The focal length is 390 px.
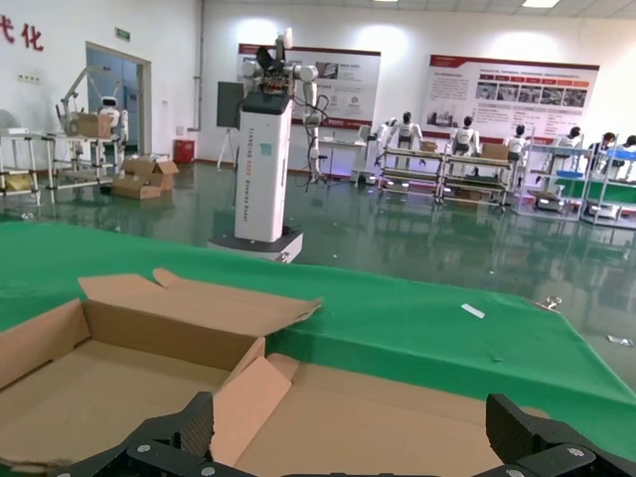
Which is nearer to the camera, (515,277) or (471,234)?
(515,277)

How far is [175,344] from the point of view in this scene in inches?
18.75

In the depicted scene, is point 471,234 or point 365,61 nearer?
point 471,234

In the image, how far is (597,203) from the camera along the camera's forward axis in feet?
17.150

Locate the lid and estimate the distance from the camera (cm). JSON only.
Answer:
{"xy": [397, 418], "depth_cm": 40.7}

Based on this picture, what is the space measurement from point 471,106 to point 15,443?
6.699 metres

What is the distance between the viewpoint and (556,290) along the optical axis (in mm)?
2964

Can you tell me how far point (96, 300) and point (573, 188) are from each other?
6.219m

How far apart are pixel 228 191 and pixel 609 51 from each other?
19.179ft

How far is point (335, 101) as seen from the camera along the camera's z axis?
6.373m

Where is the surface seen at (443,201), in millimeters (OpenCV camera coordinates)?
(1859, -597, 5856)

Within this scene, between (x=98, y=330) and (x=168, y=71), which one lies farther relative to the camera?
(x=168, y=71)

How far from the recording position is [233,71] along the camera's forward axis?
6.583 m

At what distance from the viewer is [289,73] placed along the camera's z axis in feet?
8.310

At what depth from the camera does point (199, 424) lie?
0.131 metres

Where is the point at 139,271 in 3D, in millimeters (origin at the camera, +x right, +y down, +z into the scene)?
(-340, 58, 730)

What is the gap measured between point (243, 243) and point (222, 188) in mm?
3181

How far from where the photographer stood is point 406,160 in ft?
19.747
